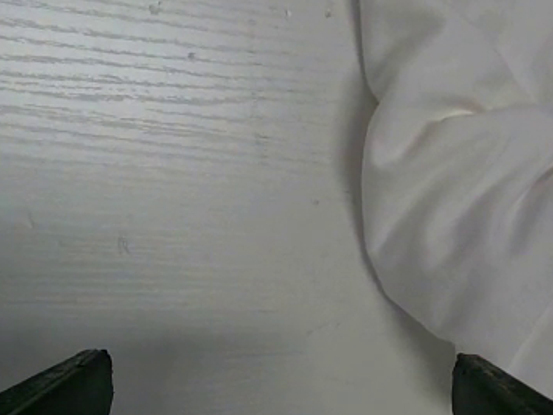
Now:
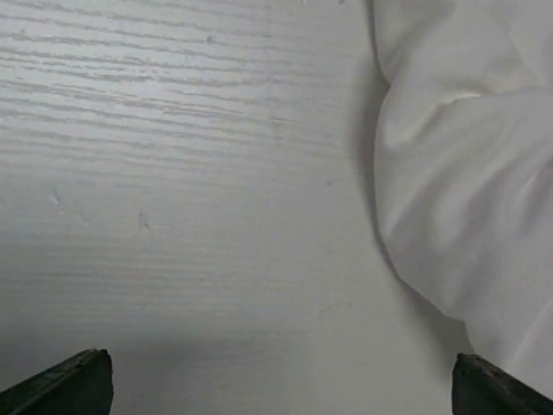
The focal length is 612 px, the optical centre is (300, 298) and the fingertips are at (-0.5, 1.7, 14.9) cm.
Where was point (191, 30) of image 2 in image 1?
[172, 46]
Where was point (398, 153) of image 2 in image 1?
[386, 171]
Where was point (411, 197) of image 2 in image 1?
[400, 216]
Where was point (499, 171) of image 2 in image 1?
[490, 189]
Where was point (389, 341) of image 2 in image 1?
[377, 361]
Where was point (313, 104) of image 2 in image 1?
[298, 122]
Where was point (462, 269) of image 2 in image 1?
[451, 289]
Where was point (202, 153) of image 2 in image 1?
[183, 173]
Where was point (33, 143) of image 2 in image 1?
[6, 166]
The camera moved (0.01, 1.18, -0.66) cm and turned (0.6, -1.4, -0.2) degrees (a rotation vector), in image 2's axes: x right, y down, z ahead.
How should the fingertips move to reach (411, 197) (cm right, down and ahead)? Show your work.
In image 1: (400, 216)
Lens distortion: small
With the camera's turn undone = (400, 216) rotated by (-0.6, 1.4, 0.2) degrees = (416, 223)
Shift in y = 223 - 197 = 26 px
Pixels from centre = 223 - 298 = -75 px
Depth = (focal length × move down - pixels from centre × move ahead) / shift = (612 × 1.18 - (-75) × (-0.66)) / 26 = (722.16 - 49.5) / 26 = 672.66 / 26 = 25.9 cm
Right of the camera = (x - centre x) × depth / focal length = (411 - 300) × 25.9 / 612 = 4.7 cm
Down from the camera = (y - centre y) × depth / focal length = (197 - 298) × 25.9 / 612 = -4.3 cm
Offset = (right, down, depth) - fingertips = (4.7, -4.3, 25.9) - (-0.5, 1.7, 14.9) = (5.2, -6.0, 11.0) cm
Is that point where the fingertips would close? no
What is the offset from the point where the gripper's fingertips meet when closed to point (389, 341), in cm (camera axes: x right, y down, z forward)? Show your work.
In image 1: (377, 361)
Lens distortion: small
With the camera's turn undone = (377, 361) rotated by (-0.6, 1.4, 0.2) degrees = (392, 368)
Shift in y = 368 - 341 = 27 px
Pixels from centre = 368 - 298 = 70 px
Depth = (focal length × move down - pixels from centre × move ahead) / shift = (612 × 1.18 - 70 × (-0.66)) / 27 = (722.16 - (-46.2)) / 27 = 768.36 / 27 = 28.5 cm
Right of the camera = (x - centre x) × depth / focal length = (389 - 300) × 28.5 / 612 = 4.1 cm
Down from the camera = (y - centre y) × depth / focal length = (341 - 298) × 28.5 / 612 = 2.0 cm
Offset = (right, down, depth) - fingertips = (4.1, 2.0, 28.5) - (-0.5, 1.7, 14.9) = (4.6, 0.3, 13.6) cm
Is that point where the fingertips would close? no
